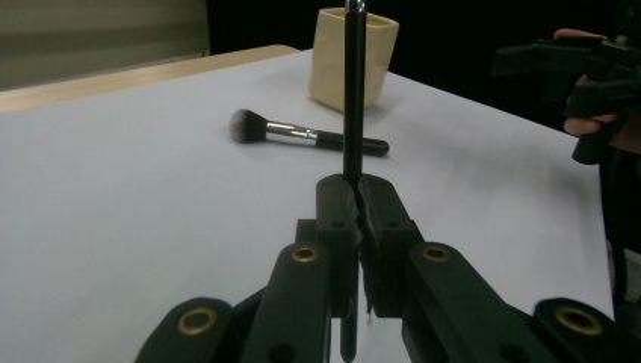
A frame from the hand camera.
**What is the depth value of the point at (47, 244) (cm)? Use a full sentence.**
The camera is separated from the point at (47, 244) by 20.0 centimetres.

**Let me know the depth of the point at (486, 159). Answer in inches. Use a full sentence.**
Seen from the camera, the point at (486, 159) lies at a depth of 15.2 inches.

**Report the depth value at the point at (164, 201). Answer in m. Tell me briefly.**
The point at (164, 201) sits 0.245 metres from the camera.

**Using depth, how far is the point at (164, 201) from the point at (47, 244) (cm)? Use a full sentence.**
The point at (47, 244) lies at a distance from the point at (164, 201) of about 7.2 centimetres.

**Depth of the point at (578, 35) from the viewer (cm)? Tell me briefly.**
The point at (578, 35) is at a depth of 31.3 centimetres.

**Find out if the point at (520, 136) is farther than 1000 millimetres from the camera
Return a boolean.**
False

